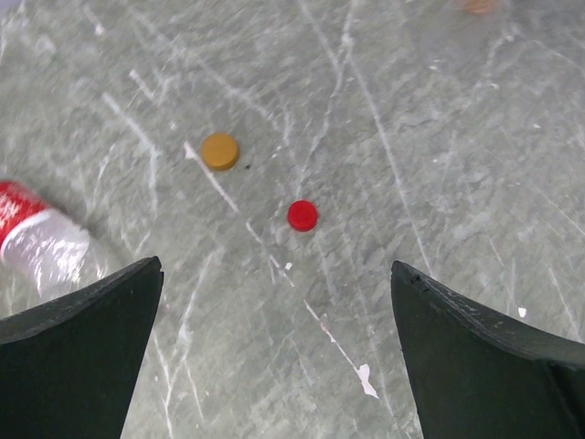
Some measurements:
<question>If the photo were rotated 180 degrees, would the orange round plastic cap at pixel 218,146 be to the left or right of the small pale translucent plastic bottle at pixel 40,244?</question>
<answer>left</answer>
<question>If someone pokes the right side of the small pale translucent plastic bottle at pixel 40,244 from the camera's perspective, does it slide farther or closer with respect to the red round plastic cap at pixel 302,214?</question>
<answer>farther</answer>
